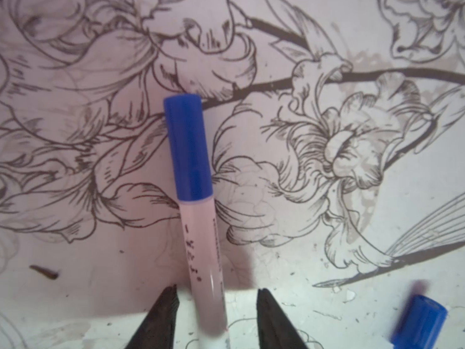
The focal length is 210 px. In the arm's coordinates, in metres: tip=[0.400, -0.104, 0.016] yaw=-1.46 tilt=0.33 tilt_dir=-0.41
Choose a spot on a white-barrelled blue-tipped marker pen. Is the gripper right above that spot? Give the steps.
White-barrelled blue-tipped marker pen: at (212, 329)
Where the gripper would land: (214, 302)
Offset right in the image ~ -0.002 m
Offset up in the image ~ -0.006 m
Image right, in the arm's axes = (cos(yaw), sin(yaw)) = (cos(-1.46), sin(-1.46)) = (0.111, -0.994)
Image up, in the arm's axes = (-sin(yaw), cos(yaw)) = (0.994, 0.111)
Move = offset right * image right + offset up * image up = -0.002 * (0.111, -0.994) + (-0.006) * (0.994, 0.111) = (-0.006, 0.001) m
Target = tip + move = (0.400, -0.104) + (-0.006, 0.001) = (0.394, -0.103) m
Length of the move = sqrt((-0.006)**2 + 0.001**2) = 0.006 m
Lined up (within 0.02 m)? 0.006 < 0.02, so yes
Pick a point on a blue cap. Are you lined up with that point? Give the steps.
Blue cap: at (199, 182)
Where the gripper would land: (214, 302)
Offset right in the image ~ -0.006 m
Offset up in the image ~ 0.053 m
Image right, in the arm's axes = (cos(yaw), sin(yaw)) = (cos(-1.46), sin(-1.46)) = (0.111, -0.994)
Image up, in the arm's axes = (-sin(yaw), cos(yaw)) = (0.994, 0.111)
Move = offset right * image right + offset up * image up = -0.006 * (0.111, -0.994) + 0.053 * (0.994, 0.111) = (0.052, 0.012) m
Target = tip + move = (0.400, -0.104) + (0.052, 0.012) = (0.452, -0.092) m
Length of the move = sqrt(0.052**2 + 0.012**2) = 0.053 m
Lined up (within 0.02 m)? 0.053 >= 0.02, so no
